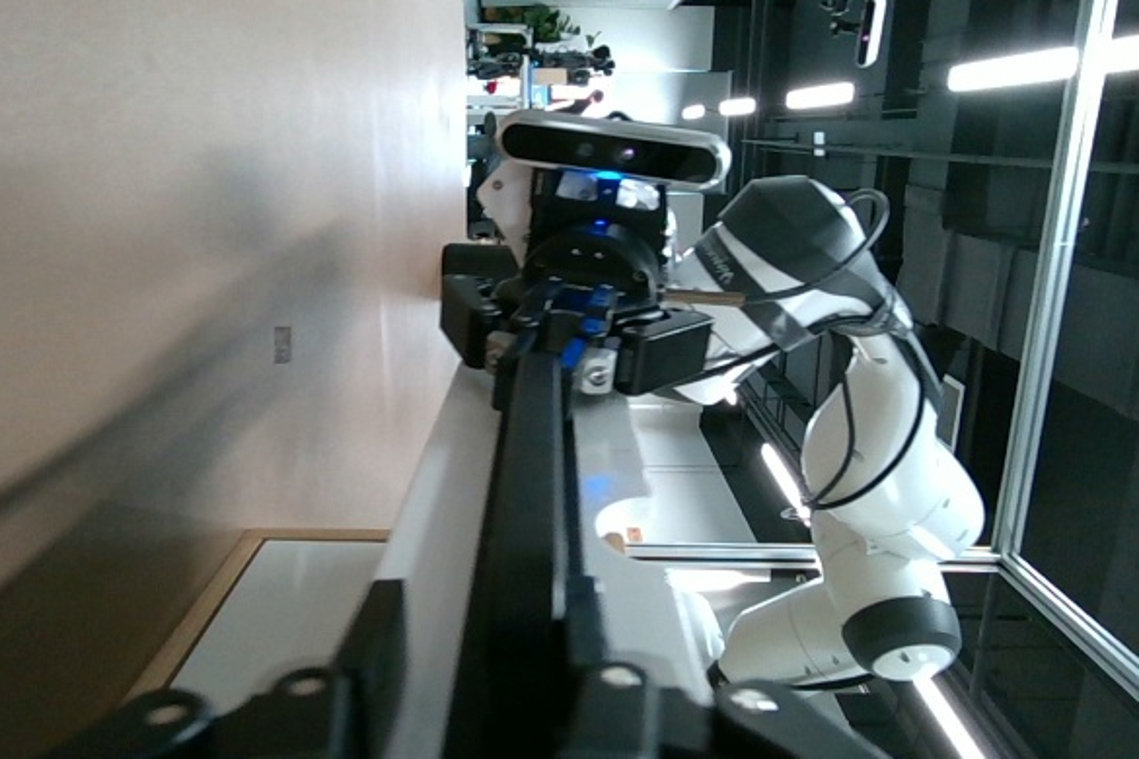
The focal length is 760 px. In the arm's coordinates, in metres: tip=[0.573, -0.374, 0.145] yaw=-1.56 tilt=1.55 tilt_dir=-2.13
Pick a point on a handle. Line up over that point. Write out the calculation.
Handle: pixel (534, 483)
Spot straight below the gripper: (482, 620)
Offset right in the picture ≈ 0.023 m
Offset up in the picture ≈ 0.018 m
Picture right, in the arm's axes = (cos(yaw), sin(yaw)) = (cos(-1.56), sin(-1.56)) = (0.011, -1.000)
Picture up, in the arm's axes = (-sin(yaw), cos(yaw)) = (1.000, 0.011)
Move = offset right × picture right + offset up × picture up = 0.023 × (0.011, -1.000) + 0.018 × (1.000, 0.011) = (0.018, -0.023) m
Target = tip + move = (0.573, -0.374) + (0.018, -0.023) = (0.591, -0.397) m
Distance to move = √(0.018² + (-0.023)²) = 0.029 m
Lined up to begin with (within 0.02 m)? 0.029 ≥ 0.02, so no
